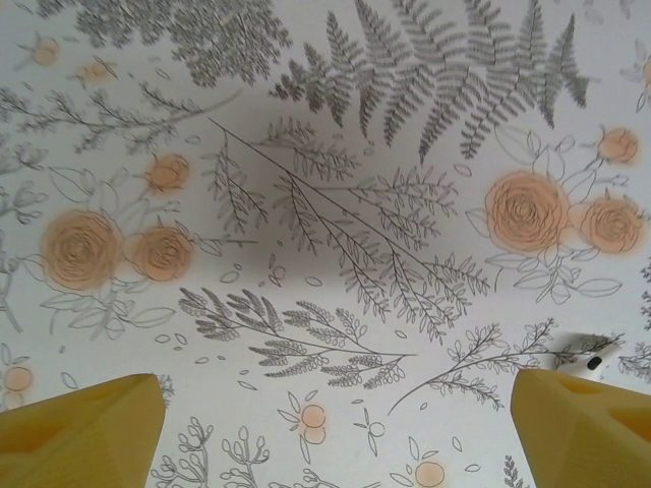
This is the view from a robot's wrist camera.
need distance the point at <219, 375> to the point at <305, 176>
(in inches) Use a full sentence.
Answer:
The segment joining the point at <219, 375> and the point at <305, 176> has a length of 4.0 inches.
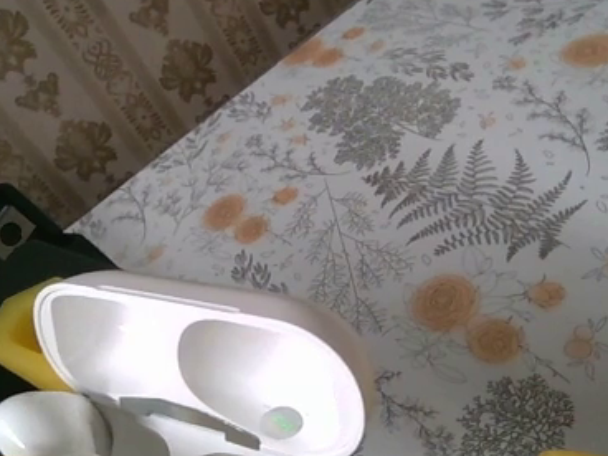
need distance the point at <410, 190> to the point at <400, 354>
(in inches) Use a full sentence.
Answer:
The segment joining the point at <410, 190> and the point at <400, 354> has a length of 5.3 inches.
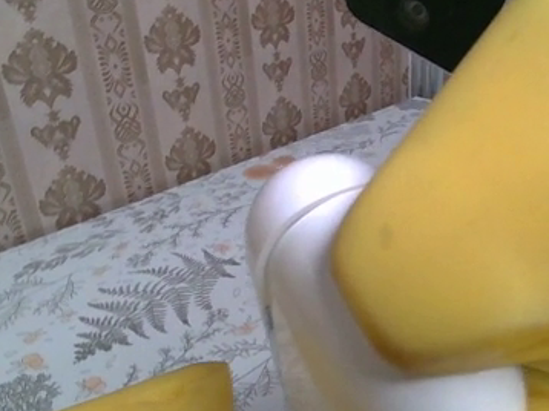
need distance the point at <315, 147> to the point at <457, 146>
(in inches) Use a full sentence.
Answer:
The segment joining the point at <315, 147> and the point at <457, 146> has a length of 28.2 inches.
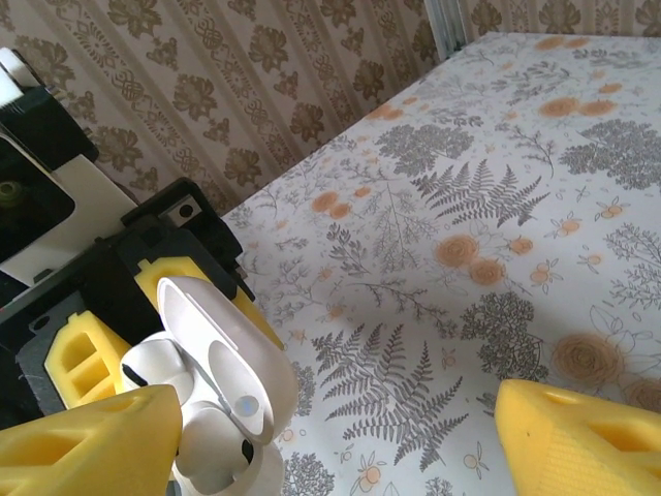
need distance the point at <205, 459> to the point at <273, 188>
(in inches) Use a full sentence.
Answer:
The segment joining the point at <205, 459> and the point at <273, 188> has a length of 22.4 inches.
